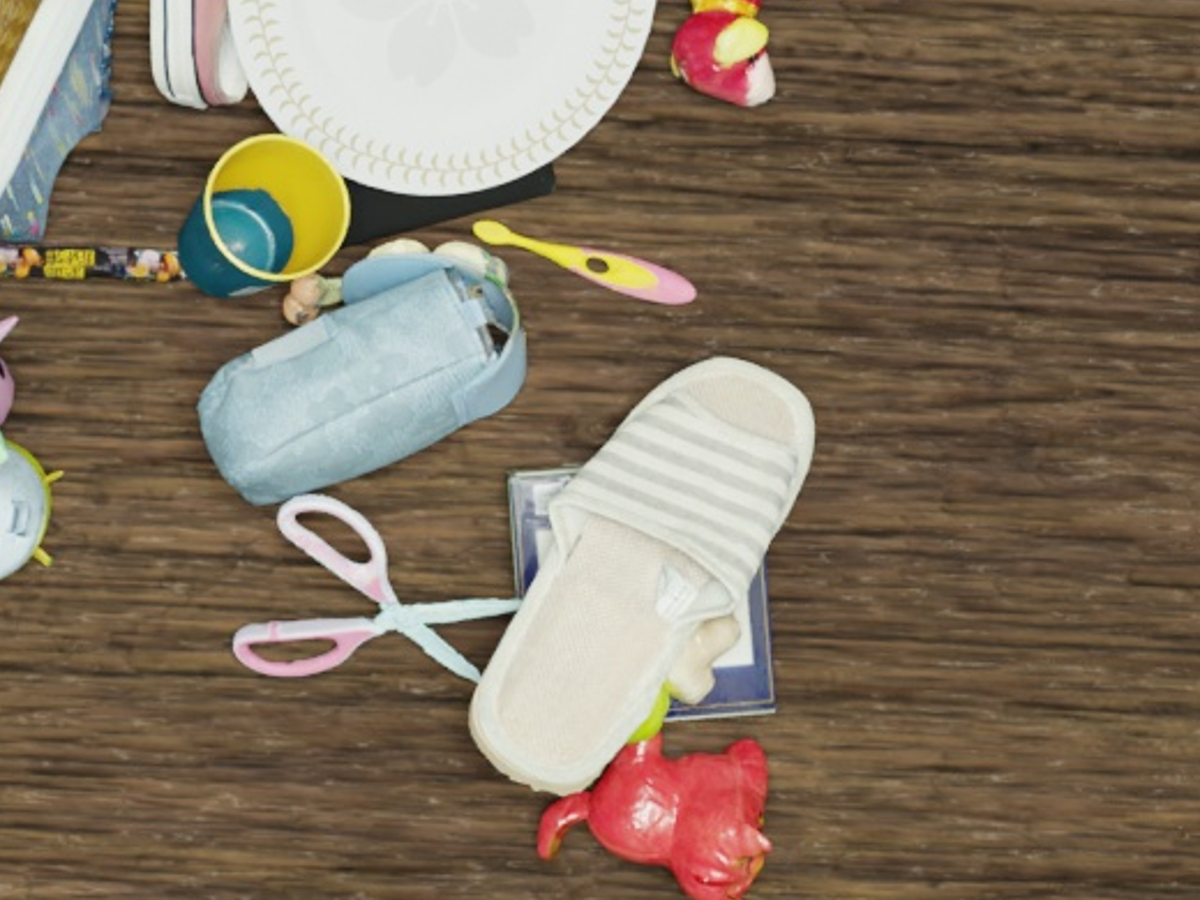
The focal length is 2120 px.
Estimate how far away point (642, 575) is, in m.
1.111
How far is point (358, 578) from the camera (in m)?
1.174
